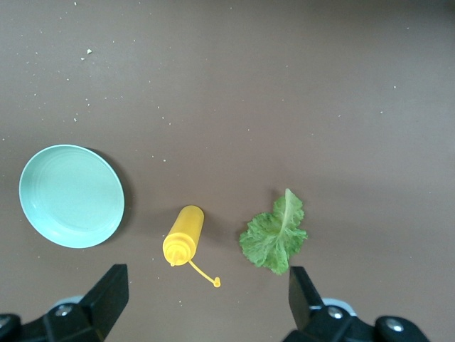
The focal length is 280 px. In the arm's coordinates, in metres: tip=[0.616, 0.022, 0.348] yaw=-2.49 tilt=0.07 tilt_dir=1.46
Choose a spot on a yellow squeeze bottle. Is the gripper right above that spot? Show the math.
Yellow squeeze bottle: pixel (180, 242)
Going straight down, the gripper lands at: (230, 173)
Offset right in the image ≈ -0.065 m
Offset up in the image ≈ -0.070 m
Image right, in the arm's axes = (cos(yaw), sin(yaw)) = (cos(-2.49), sin(-2.49)) = (-0.795, -0.606)
Image up, in the arm's axes = (-sin(yaw), cos(yaw)) = (0.606, -0.795)
Move = offset right · image right + offset up · image up = -0.065 · (-0.795, -0.606) + (-0.070) · (0.606, -0.795) = (0.009, 0.095) m
New position = tip + move = (0.616, 0.022) + (0.009, 0.095) = (0.625, 0.117) m
Length of the move = √(0.009² + 0.095²) = 0.095 m
Lined up (within 0.02 m)? 0.095 ≥ 0.02, so no
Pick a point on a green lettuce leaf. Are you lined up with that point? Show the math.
Green lettuce leaf: pixel (274, 238)
Going straight down, the gripper lands at: (230, 173)
Offset right in the image ≈ 0.079 m
Offset up in the image ≈ -0.118 m
Image right, in the arm's axes = (cos(yaw), sin(yaw)) = (cos(-2.49), sin(-2.49)) = (-0.795, -0.606)
Image up, in the arm's axes = (-sin(yaw), cos(yaw)) = (0.606, -0.795)
Move = offset right · image right + offset up · image up = 0.079 · (-0.795, -0.606) + (-0.118) · (0.606, -0.795) = (-0.134, 0.046) m
New position = tip + move = (0.616, 0.022) + (-0.134, 0.046) = (0.482, 0.068) m
Length of the move = √((-0.134)² + 0.046²) = 0.142 m
Lined up (within 0.02 m)? 0.142 ≥ 0.02, so no
